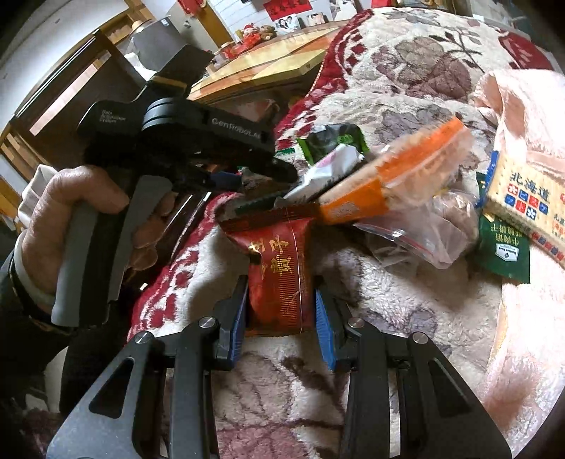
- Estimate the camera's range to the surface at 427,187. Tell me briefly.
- The z-distance from the camera to the surface at 427,187 is 62 mm.
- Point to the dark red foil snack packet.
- 279,268
